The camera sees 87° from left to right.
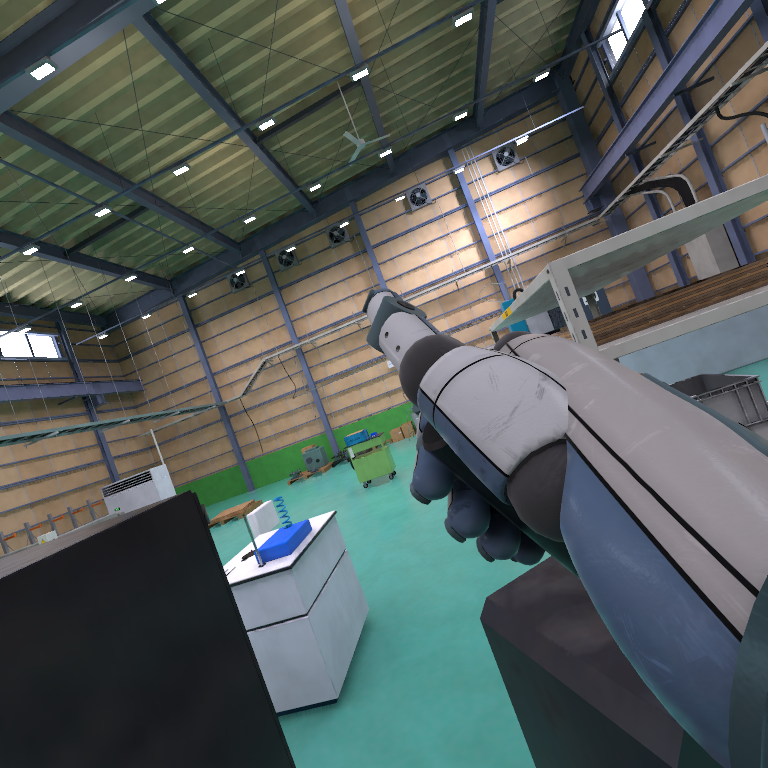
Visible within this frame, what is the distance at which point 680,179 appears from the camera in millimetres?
8668

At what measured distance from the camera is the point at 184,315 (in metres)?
14.863

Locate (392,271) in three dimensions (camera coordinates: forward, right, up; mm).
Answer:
(13720, 292, 3862)

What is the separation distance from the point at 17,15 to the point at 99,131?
2272 millimetres

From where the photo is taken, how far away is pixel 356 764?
77.89 inches

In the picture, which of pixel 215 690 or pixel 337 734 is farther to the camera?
pixel 337 734

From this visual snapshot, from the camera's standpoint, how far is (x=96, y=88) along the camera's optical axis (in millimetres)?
7243

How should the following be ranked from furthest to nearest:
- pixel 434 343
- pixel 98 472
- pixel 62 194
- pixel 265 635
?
1. pixel 98 472
2. pixel 62 194
3. pixel 265 635
4. pixel 434 343

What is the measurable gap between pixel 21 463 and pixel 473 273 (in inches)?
564.70

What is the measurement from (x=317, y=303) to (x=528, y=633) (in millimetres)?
14439

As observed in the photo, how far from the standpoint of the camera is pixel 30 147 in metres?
7.718

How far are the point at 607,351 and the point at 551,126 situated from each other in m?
14.870

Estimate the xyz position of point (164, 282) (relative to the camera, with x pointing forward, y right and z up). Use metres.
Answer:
(14.549, -7.990, 3.695)

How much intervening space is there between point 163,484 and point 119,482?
1.255m

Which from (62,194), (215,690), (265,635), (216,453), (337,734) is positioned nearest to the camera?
(215,690)

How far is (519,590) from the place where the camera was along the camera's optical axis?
0.401 m

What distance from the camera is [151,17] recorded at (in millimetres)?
6423

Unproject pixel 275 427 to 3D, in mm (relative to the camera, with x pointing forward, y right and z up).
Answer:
(14710, -3993, -1601)

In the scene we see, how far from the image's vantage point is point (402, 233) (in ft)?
44.460

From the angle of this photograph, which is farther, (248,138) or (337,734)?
(248,138)

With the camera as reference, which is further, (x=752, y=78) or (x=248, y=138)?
(x=248, y=138)

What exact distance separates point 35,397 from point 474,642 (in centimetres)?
1392.5

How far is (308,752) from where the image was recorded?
2158mm
